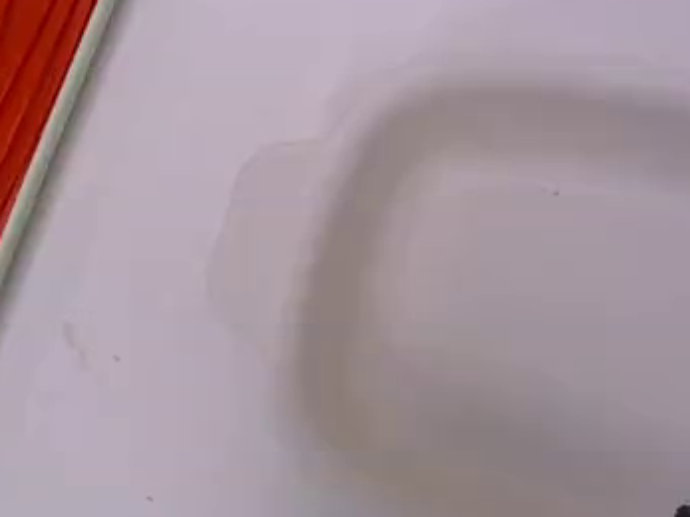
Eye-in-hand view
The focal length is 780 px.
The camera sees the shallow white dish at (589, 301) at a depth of 255 mm.
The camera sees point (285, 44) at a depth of 285 mm.
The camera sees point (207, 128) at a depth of 281 mm.
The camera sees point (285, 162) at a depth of 276 mm.
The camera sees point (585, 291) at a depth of 255 mm.
